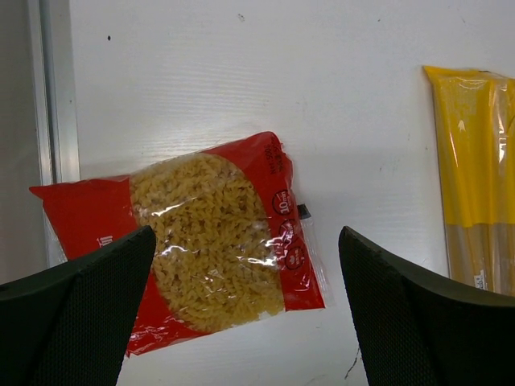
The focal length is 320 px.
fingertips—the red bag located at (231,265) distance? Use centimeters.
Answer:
13.1
